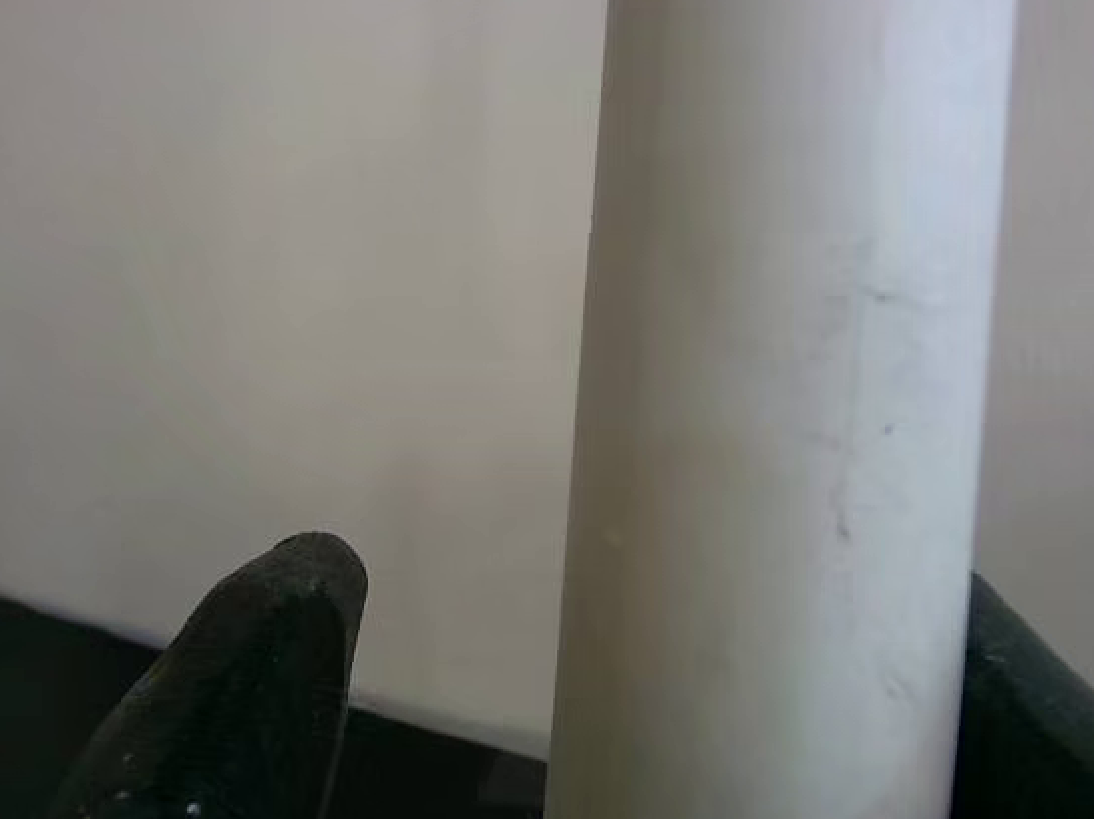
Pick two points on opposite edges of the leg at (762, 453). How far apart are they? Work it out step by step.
Actual size ≈ 3.2 cm
Opposite edges: (576, 439), (976, 470)
Size in the image = √((976 − 576)² + (470 − 439)²) = 401 px
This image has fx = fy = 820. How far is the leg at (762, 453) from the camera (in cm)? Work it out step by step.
Depth = focal length × actual size / size in the image = 820 × 3.2 / 401 = 6.5 cm
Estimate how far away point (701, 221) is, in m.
0.063
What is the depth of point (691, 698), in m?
0.061
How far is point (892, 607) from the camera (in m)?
0.062
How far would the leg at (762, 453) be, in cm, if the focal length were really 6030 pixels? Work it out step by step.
Depth = focal length × actual size / size in the image = 6030 × 3.2 / 401 = 48.1 cm
